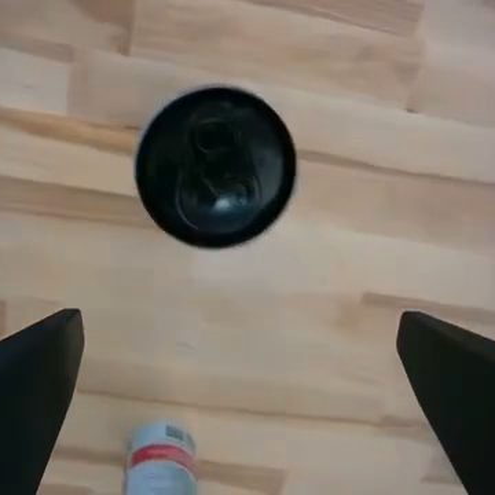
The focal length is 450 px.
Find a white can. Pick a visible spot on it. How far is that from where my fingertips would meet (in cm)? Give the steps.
Where the fingertips would meet: at (243, 330), depth ≈ 11.0 cm
White can: at (162, 444), depth ≈ 34.4 cm
Ahead = object depth - fingertip depth = 34.4 - 11.0 = 23.4 cm
Right of the fingertips ≈ -4.1 cm
Down from the fingertips ≈ 13.0 cm
Straight-line distance = √(ahead² + right² + down²) = √(23.4² + (-4.1)² + 13.0²) = 27.1 cm
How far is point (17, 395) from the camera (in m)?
0.075
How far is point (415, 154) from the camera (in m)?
0.314
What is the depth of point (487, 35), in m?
0.292
